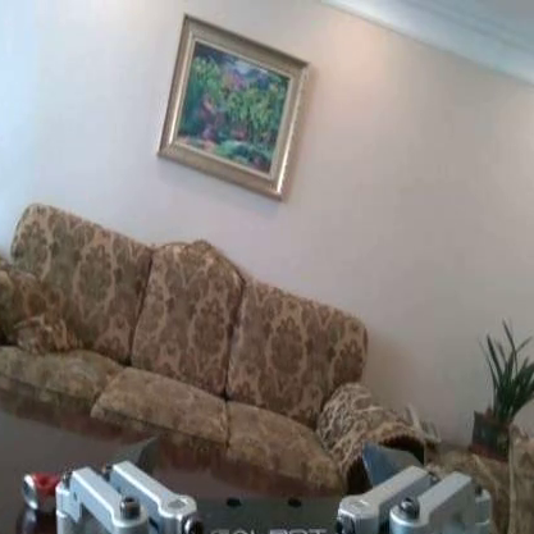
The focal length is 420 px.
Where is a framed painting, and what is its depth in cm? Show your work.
Position in the image: (231, 127)
Edges: (171, 95), (297, 119)
Apparent size = sqrt((297 - 171)^2 + (119 - 95)^2) = 128 px
Physical size ≈ 77.9 cm
Distance = focal length * physical size / apparent size = 420 * 77.9 / 128 = 255.6 cm
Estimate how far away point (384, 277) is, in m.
2.664
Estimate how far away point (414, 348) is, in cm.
269.4
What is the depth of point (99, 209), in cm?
256.8
